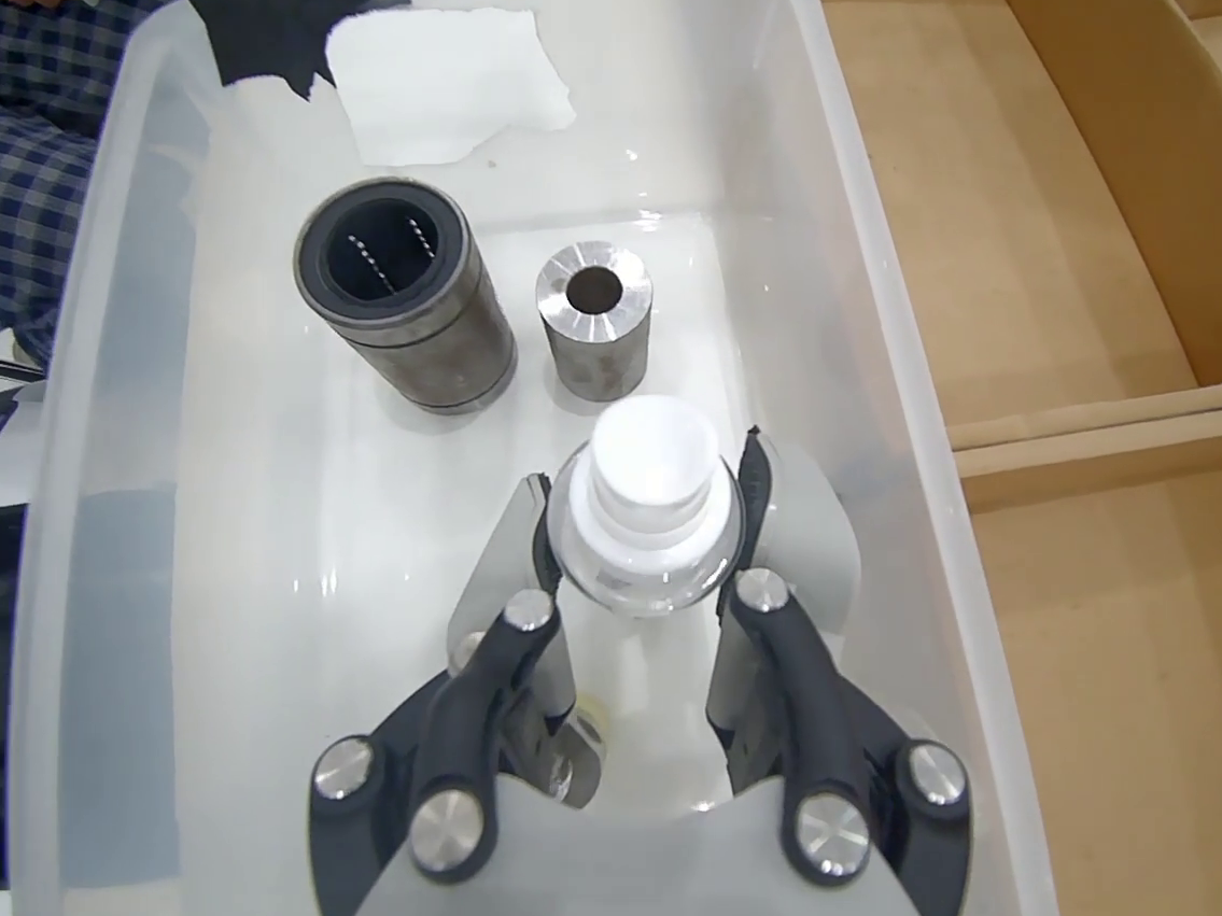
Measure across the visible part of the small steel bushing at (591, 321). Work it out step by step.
Actual span ≈ 3.5 cm
Edges: (542, 321), (650, 321)
Span in the image = 650 - 542 = 108 px
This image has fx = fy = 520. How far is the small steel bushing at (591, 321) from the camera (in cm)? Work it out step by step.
Distance = focal length * actual span / span in the image = 520 * 3.5 / 108 = 16.9 cm
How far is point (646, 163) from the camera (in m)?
0.206
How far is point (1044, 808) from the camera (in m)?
0.178
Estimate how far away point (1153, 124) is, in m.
0.219
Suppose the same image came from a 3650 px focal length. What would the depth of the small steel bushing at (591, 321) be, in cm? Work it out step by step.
Distance = focal length * actual span / span in the image = 3650 * 3.5 / 108 = 118.3 cm
